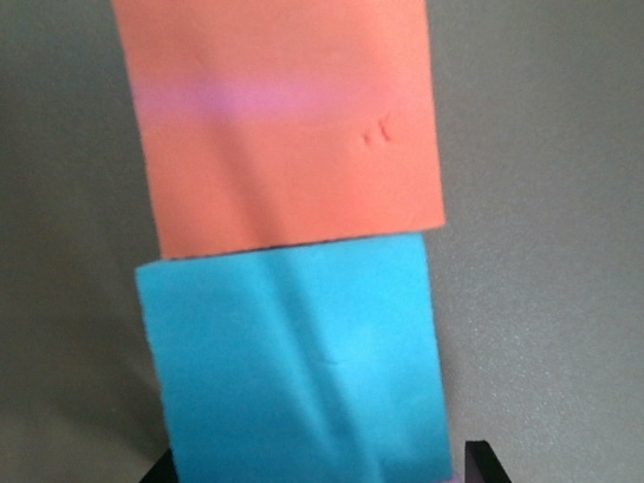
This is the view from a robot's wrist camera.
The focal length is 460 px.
With pixel rows counted downward from the top edge, which has the larger row number, the blue block at (297,367) or the orange block at (284,108)?
The blue block
Cropping in from just one edge, from which edge, top or bottom, would the orange block at (284,108) survive longer than the blue block at (297,367)?
Bottom
